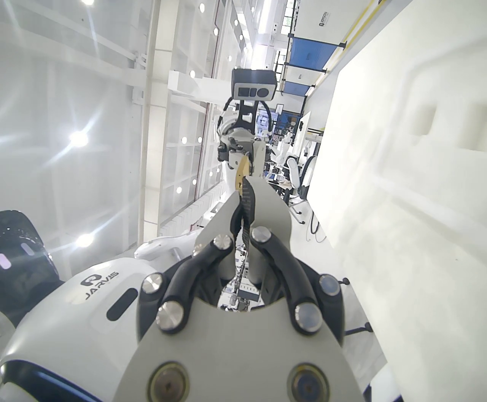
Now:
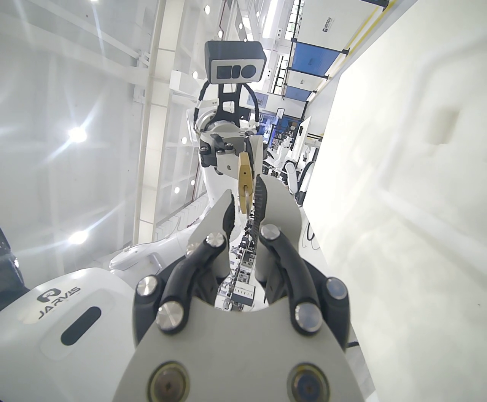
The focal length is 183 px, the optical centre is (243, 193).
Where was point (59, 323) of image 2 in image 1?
[104, 302]
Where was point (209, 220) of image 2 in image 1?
moved
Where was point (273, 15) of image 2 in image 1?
[267, 11]
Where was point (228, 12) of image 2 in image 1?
[223, 9]
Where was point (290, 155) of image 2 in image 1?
[292, 151]
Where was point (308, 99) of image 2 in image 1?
[307, 93]
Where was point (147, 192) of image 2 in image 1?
[150, 192]
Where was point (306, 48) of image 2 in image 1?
[303, 43]
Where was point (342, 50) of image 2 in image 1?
[340, 44]
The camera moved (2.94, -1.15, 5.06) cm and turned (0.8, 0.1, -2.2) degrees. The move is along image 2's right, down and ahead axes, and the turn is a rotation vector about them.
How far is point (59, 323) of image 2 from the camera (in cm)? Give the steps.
Same point in image 1: (104, 302)
Lens distortion: too large to triangulate
Depth: about 24.7 cm
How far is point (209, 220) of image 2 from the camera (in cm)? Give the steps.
Same point in image 1: it moved, so can't triangulate
Depth: about 9.9 cm
